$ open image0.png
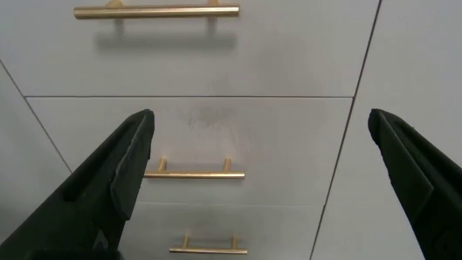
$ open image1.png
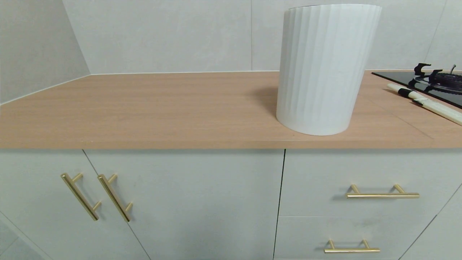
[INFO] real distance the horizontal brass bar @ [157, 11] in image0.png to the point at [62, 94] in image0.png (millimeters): 185
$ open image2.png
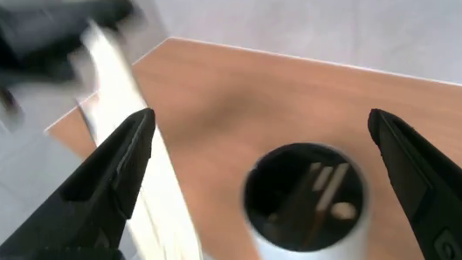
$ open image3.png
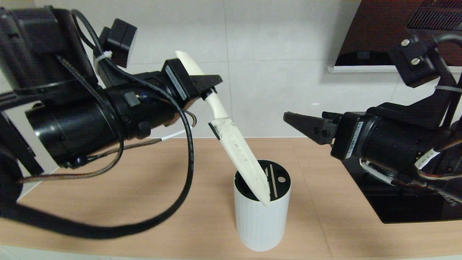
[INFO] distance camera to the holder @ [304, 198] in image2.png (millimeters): 337
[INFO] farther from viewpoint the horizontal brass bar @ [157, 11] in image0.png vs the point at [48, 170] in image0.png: point at [48, 170] in image0.png
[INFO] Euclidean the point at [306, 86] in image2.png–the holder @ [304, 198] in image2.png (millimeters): 509
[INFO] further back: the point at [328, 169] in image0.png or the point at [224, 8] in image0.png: point at [328, 169] in image0.png
